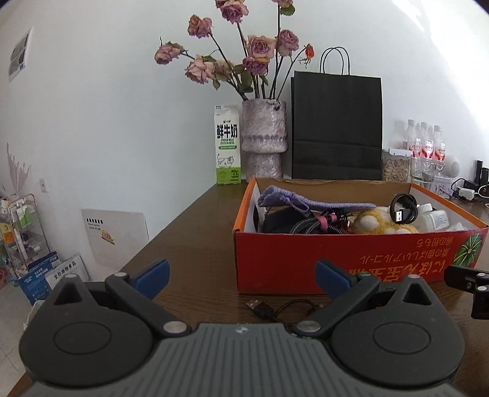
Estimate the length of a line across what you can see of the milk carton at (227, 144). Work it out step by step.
Physical span ≈ 6.9 cm
Endpoints: (215, 145), (240, 144)
Span in the image = √((240 − 215)² + (145 − 144)²) = 25 px
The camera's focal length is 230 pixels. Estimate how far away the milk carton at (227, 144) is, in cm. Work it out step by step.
Distance = focal length × physical span / span in the image = 230 × 6.9 / 25 = 63.5 cm
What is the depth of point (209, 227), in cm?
38.4
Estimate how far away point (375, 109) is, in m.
0.50
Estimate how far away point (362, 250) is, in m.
0.18
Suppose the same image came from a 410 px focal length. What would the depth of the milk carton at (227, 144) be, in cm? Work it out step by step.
Distance = focal length × physical span / span in the image = 410 × 6.9 / 25 = 113.2 cm
